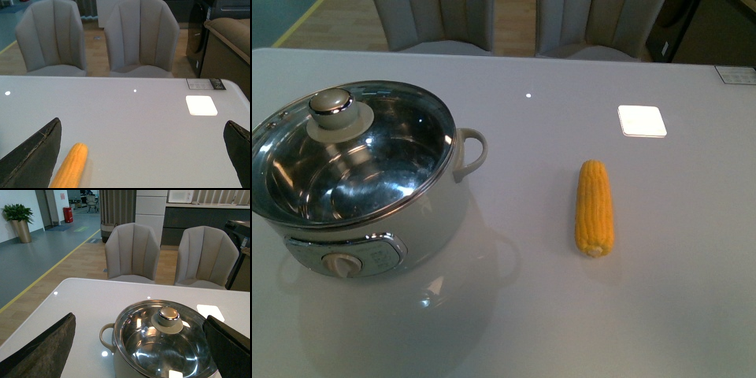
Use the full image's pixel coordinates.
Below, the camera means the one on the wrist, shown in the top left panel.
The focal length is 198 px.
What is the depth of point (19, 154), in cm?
7.2
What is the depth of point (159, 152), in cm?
50.4
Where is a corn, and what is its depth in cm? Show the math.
Pixel: (67, 173)
Endpoints: (58, 168), (80, 178)
Span in the image = sqrt((80 - 58)^2 + (178 - 168)^2) = 24 px
Physical span ≈ 4.9 cm
Distance = focal length * physical span / span in the image = 198 * 4.9 / 24 = 40.4 cm
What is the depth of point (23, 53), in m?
1.305
